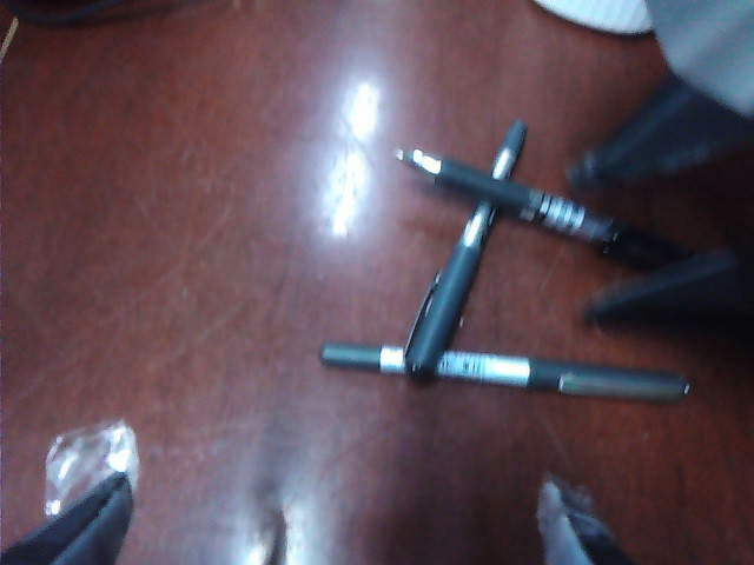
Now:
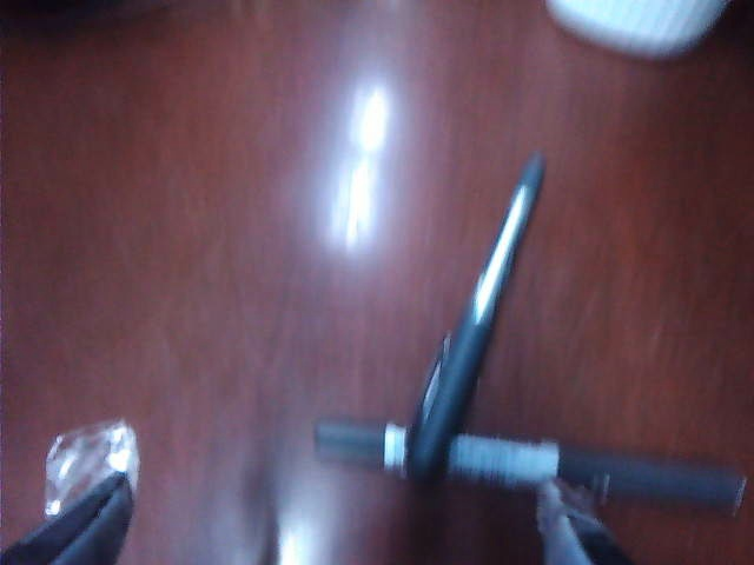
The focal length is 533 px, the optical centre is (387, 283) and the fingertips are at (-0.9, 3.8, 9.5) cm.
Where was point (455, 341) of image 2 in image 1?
[447, 269]
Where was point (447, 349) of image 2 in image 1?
[438, 279]
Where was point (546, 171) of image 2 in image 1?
[526, 135]
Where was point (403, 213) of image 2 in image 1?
[395, 180]
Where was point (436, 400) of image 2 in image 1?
[430, 315]
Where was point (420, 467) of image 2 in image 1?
[415, 362]
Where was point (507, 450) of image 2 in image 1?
[489, 358]
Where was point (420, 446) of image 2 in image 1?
[416, 348]
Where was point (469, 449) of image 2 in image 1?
[457, 358]
